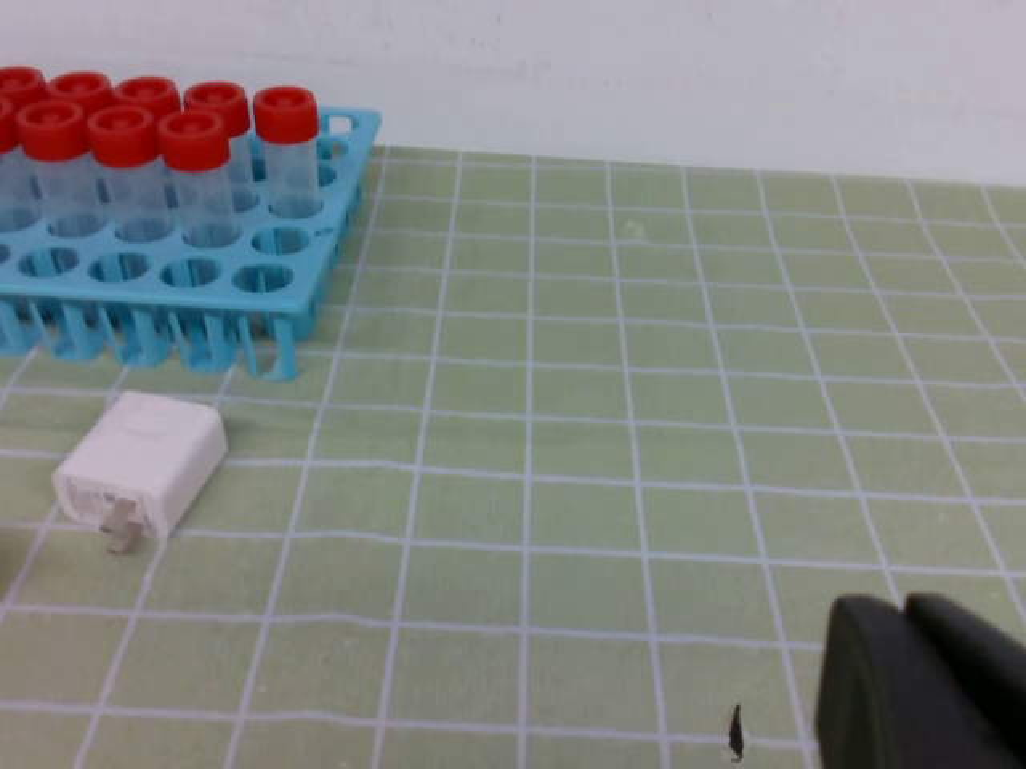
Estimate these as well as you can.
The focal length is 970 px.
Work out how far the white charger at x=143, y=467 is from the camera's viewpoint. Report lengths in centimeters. 37.2 centimeters.
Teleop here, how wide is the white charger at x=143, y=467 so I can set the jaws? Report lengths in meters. 0.049 meters.
